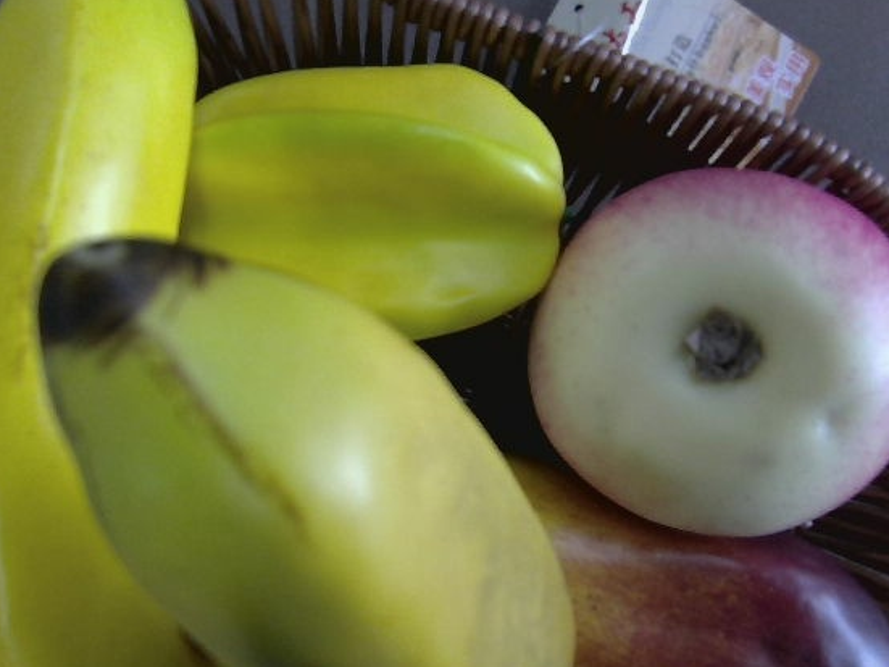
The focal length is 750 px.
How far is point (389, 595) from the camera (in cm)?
9.1
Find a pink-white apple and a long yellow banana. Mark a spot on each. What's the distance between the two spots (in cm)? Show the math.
Pink-white apple: at (723, 357), depth ~ 14.4 cm
Long yellow banana: at (292, 475), depth ~ 8.7 cm
Difference across the image ~ 7.7 cm
Depth difference = 14.4 - 8.7 = 5.7 cm
Total distance = sqrt(difference across the image**2 + depth difference**2) = sqrt(7.7**2 + 5.7**2) = 9.6 cm
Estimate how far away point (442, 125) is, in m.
0.152
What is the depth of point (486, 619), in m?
0.104
